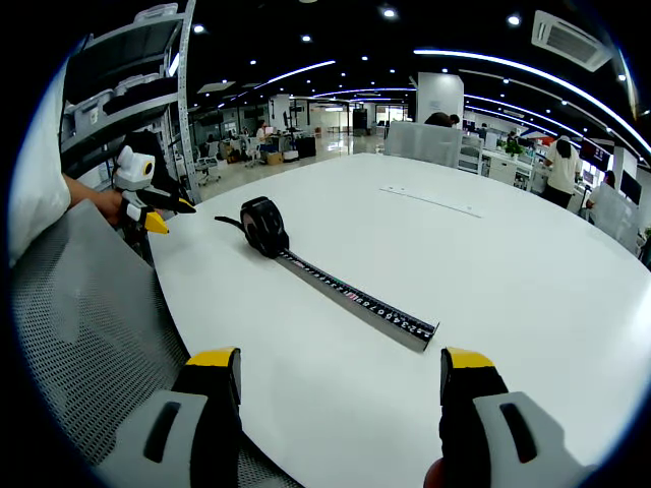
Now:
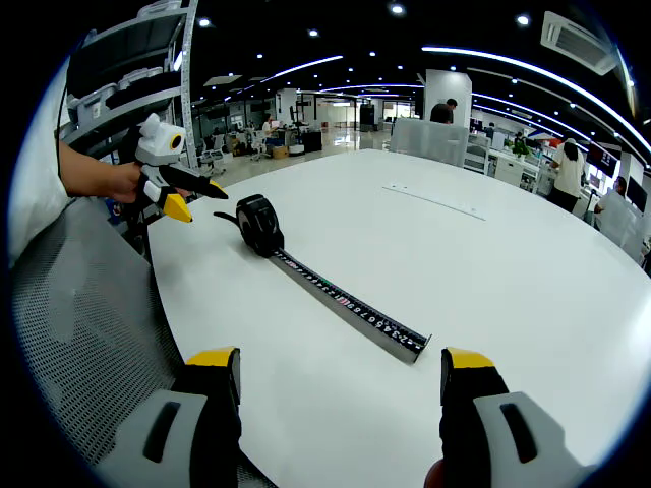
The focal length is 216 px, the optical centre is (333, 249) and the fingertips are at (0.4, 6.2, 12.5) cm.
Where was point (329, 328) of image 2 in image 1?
[335, 325]
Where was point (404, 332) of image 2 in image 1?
[413, 323]
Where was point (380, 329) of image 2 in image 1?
[390, 321]
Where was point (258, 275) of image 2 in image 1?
[264, 274]
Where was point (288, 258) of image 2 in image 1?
[294, 258]
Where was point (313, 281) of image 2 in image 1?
[321, 278]
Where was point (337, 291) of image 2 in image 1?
[345, 287]
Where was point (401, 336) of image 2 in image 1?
[410, 326]
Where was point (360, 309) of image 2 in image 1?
[369, 303]
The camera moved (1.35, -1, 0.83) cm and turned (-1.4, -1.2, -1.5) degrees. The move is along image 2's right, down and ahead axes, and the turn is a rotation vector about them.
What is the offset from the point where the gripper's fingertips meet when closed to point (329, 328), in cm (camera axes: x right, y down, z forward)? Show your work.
Match in image 1: (335, 325)
Lens distortion: small
With the camera's turn undone = (335, 325) rotated by (1.4, 1.2, 1.5) degrees = (338, 319)
Disparity in x = 338 - 329 = 9 px, too small to triangulate
Depth by eye ≈ 22.1 cm
Right of the camera ≈ -0.5 cm
Down from the camera ≈ 8.5 cm
Offset = (right, down, depth) - fingertips = (-0.5, 8.5, 22.1) - (0.4, 6.2, 12.5) = (-0.9, 2.3, 9.6) cm
Between the fingers? no
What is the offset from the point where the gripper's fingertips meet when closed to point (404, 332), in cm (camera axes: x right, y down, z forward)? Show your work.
Match in image 1: (413, 323)
Lens distortion: too large to triangulate
Depth by eye ≈ 19.3 cm
Right of the camera ≈ 6.9 cm
Down from the camera ≈ 8.2 cm
Offset = (right, down, depth) - fingertips = (6.9, 8.2, 19.3) - (0.4, 6.2, 12.5) = (6.5, 2.0, 6.8) cm
Between the fingers? no
